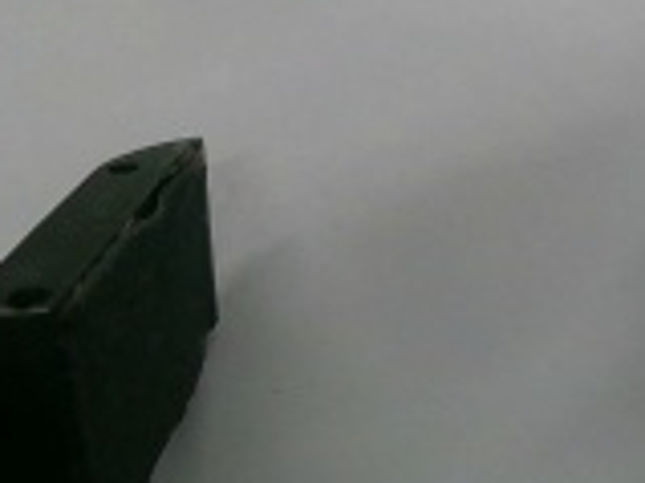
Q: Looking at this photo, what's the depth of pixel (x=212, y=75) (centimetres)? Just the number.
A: 12.4
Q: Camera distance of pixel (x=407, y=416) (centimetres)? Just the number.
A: 10.2
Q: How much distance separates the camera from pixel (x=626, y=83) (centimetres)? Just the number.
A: 11.7
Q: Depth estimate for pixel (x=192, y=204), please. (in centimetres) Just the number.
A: 8.9
